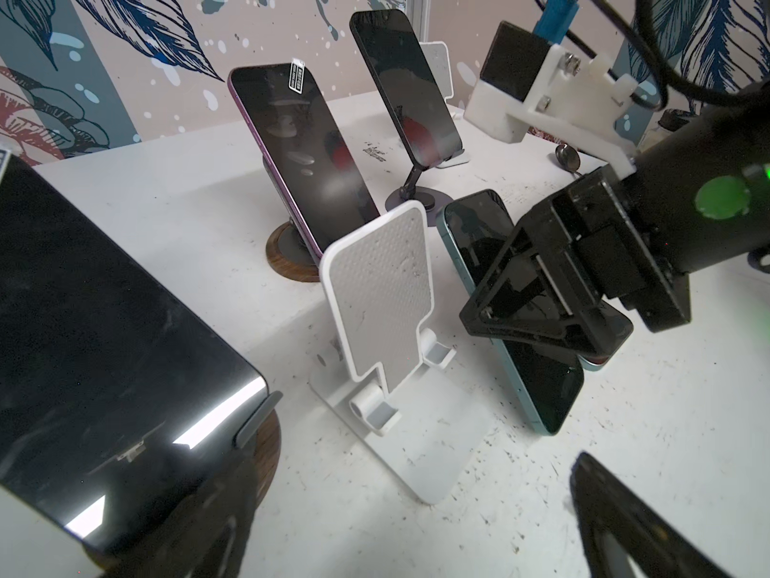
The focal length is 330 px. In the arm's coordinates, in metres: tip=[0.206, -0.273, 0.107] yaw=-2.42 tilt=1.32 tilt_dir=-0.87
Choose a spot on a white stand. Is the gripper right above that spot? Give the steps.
White stand: at (381, 281)
Going straight down, the gripper lands at: (393, 555)
Offset right in the image ≈ -0.011 m
Offset up in the image ≈ 0.072 m
Image right, in the arm's axes = (cos(yaw), sin(yaw)) = (cos(-2.42), sin(-2.42)) = (-0.751, -0.661)
Image up, in the arm's axes = (-sin(yaw), cos(yaw)) = (0.661, -0.751)
Move = offset right * image right + offset up * image up = -0.011 * (-0.751, -0.661) + 0.072 * (0.661, -0.751) = (0.056, -0.047) m
New position = tip + move = (0.206, -0.273) + (0.056, -0.047) = (0.262, -0.320) m
Length of the move = sqrt(0.056^2 + (-0.047)^2) = 0.073 m
Lined up (within 0.02 m)? 0.073 >= 0.02, so no
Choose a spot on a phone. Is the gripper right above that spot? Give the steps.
Phone: at (539, 385)
Going straight down, the gripper lands at: (393, 555)
Offset right in the image ≈ 0.086 m
Offset up in the image ≈ 0.072 m
Image right, in the arm's axes = (cos(yaw), sin(yaw)) = (cos(-2.42), sin(-2.42)) = (-0.751, -0.661)
Image up, in the arm's axes = (-sin(yaw), cos(yaw)) = (0.661, -0.751)
Move = offset right * image right + offset up * image up = 0.086 * (-0.751, -0.661) + 0.072 * (0.661, -0.751) = (-0.017, -0.111) m
New position = tip + move = (0.206, -0.273) + (-0.017, -0.111) = (0.189, -0.384) m
Length of the move = sqrt((-0.017)^2 + (-0.111)^2) = 0.112 m
Lined up (within 0.02 m)? 0.112 >= 0.02, so no
